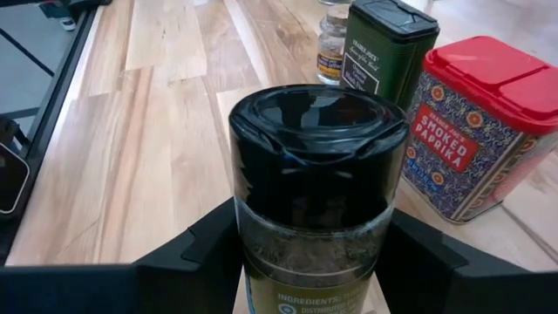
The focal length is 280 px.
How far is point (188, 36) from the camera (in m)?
0.346
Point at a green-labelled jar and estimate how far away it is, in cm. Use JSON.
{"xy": [392, 31], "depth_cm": 16.0}
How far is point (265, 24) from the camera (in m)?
0.357
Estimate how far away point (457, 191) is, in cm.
15.2
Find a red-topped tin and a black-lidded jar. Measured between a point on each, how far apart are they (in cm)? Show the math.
Red-topped tin: pixel (483, 112), depth ≈ 12.3 cm
Black-lidded jar: pixel (318, 135), depth ≈ 5.9 cm
Difference in the image plane ≈ 8.3 cm
Depth difference = 12.3 - 5.9 = 6.4 cm
Straight-line distance = √(difference in the image plane² + depth difference²) = √(8.3² + 6.4²) = 10.5 cm
